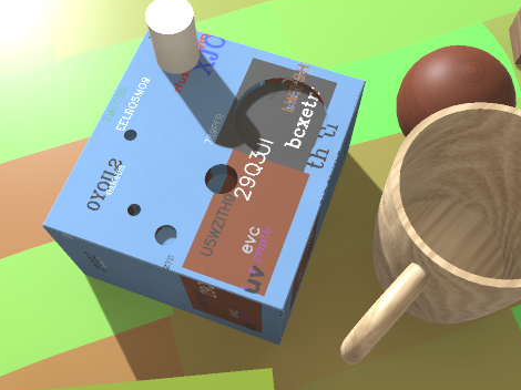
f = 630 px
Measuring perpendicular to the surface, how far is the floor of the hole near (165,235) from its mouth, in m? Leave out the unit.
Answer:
0.003
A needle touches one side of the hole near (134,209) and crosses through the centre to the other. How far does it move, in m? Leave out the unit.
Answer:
0.005
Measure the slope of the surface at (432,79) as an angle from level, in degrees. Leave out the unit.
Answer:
36
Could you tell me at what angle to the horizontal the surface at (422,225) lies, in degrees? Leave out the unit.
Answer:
0
